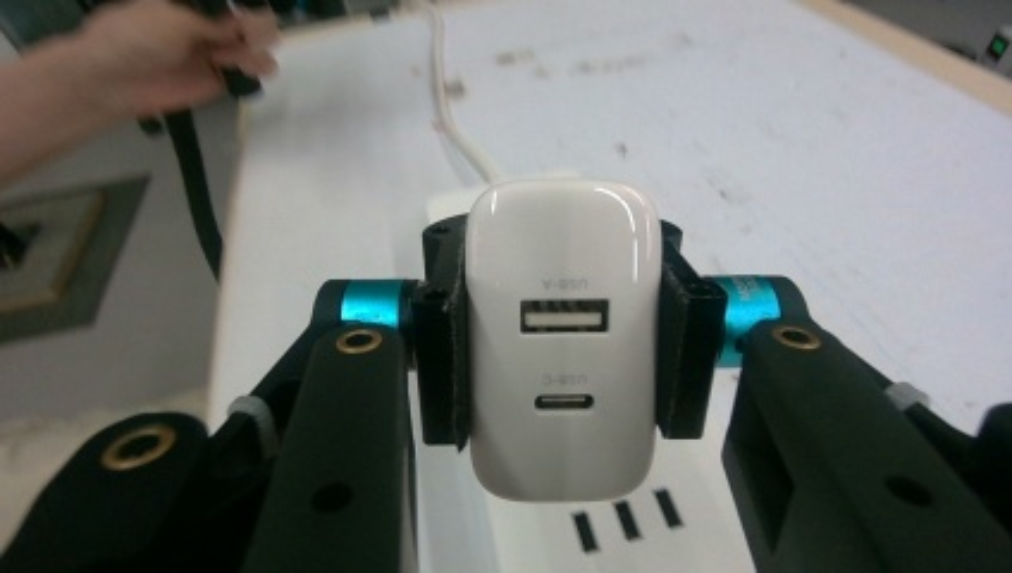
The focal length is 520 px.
**Any idea how wide the white plug adapter is? Round it. Spell it out.**
Three centimetres.

**How long is the white plug adapter at its longest point? Round it. Spell it out.**
Six centimetres.

**Camera distance of the white plug adapter? Round it. Spell it out.**
Nine centimetres.

